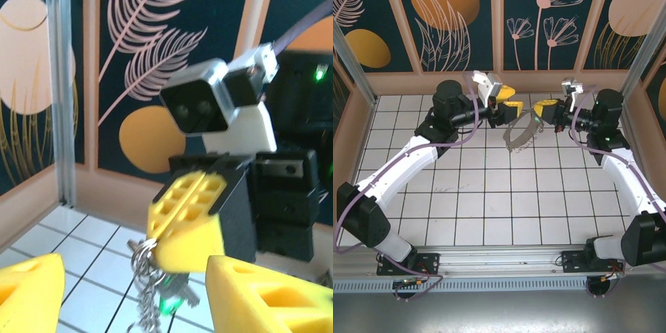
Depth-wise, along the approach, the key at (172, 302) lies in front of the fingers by two inches.
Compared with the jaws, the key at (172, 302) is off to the right.
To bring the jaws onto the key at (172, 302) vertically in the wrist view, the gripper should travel three inches down.
